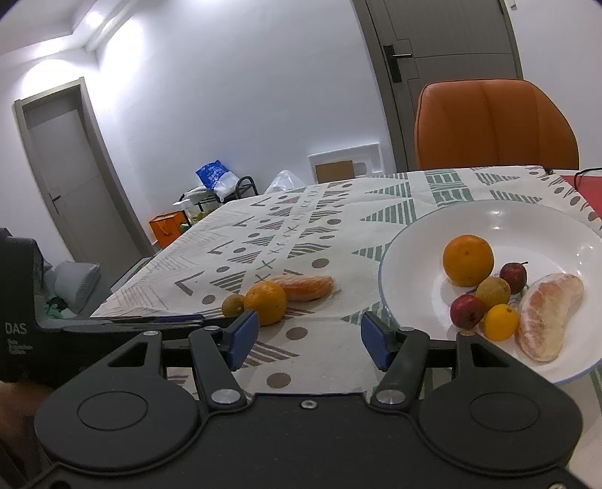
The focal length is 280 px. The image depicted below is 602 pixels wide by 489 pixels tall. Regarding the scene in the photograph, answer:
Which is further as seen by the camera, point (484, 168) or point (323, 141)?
point (323, 141)

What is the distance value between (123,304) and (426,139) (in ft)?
2.25

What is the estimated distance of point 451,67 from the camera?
3.842 feet

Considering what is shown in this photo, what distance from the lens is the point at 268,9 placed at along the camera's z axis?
1262 mm

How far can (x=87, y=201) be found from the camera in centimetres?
202.4

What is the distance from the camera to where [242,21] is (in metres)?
1.34

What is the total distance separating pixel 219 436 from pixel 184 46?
2.31 meters

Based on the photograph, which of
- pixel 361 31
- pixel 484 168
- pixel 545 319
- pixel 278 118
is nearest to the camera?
pixel 545 319

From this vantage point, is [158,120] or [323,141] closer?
[323,141]

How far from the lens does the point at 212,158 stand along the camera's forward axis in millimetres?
2003

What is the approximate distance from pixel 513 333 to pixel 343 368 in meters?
0.12

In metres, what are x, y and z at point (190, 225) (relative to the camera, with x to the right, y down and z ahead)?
(-0.979, -0.185, 2.174)

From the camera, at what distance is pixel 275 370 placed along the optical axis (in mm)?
198

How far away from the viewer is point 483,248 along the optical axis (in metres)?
0.19

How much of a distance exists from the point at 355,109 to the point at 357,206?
136.4 cm

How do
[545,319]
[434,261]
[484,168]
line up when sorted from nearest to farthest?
[545,319] → [434,261] → [484,168]

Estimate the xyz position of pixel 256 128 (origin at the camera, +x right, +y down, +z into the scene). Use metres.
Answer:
(-0.359, -0.818, 1.767)

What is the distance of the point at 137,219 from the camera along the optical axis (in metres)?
2.46

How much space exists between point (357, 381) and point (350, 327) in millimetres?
52

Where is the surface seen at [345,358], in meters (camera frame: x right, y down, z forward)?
(0.026, 0.079, 0.190)

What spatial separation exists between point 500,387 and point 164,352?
0.325ft

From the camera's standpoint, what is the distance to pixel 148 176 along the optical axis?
231.8 cm

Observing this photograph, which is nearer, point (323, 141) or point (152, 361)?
point (152, 361)
